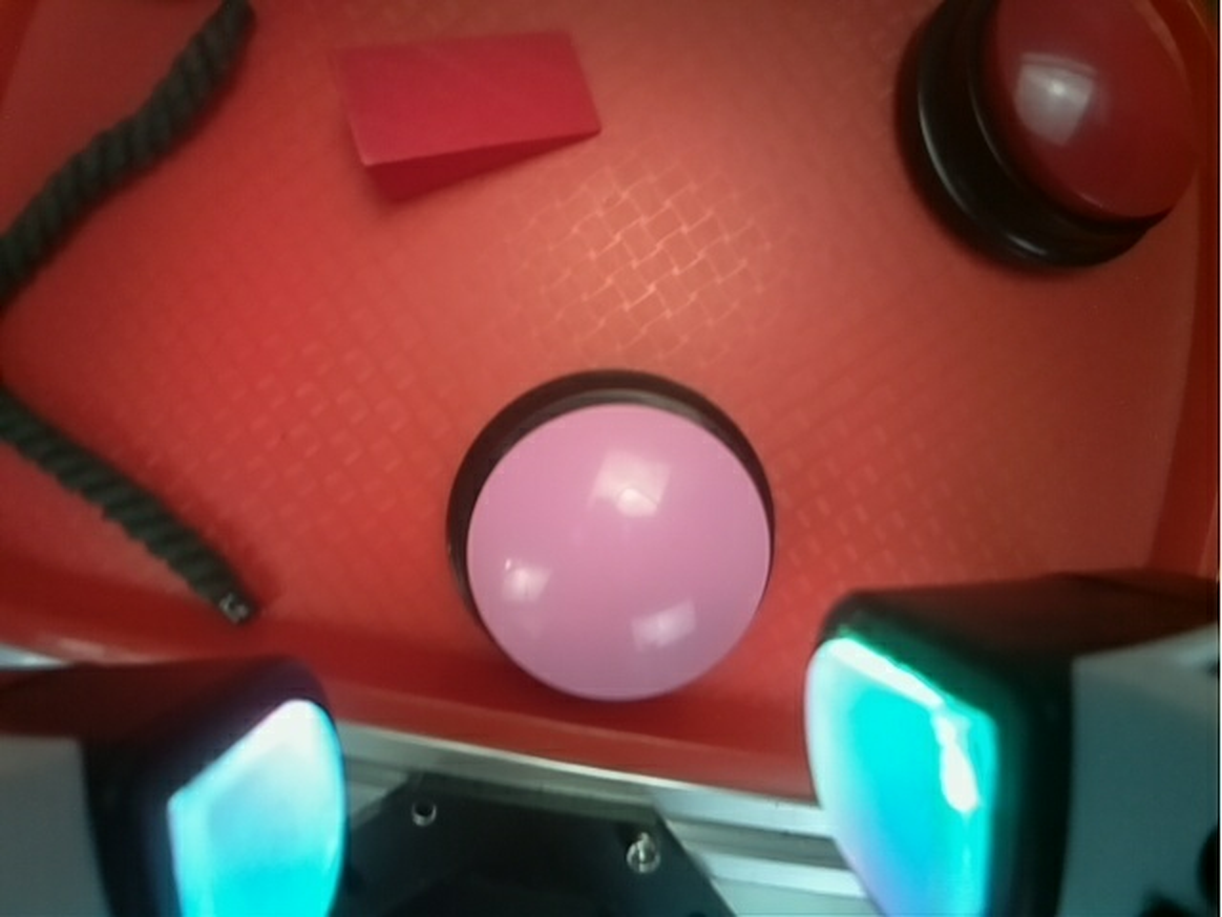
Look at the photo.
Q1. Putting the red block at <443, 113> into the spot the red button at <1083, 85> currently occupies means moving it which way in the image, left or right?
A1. right

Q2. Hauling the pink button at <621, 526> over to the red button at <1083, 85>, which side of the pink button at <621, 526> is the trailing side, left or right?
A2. left

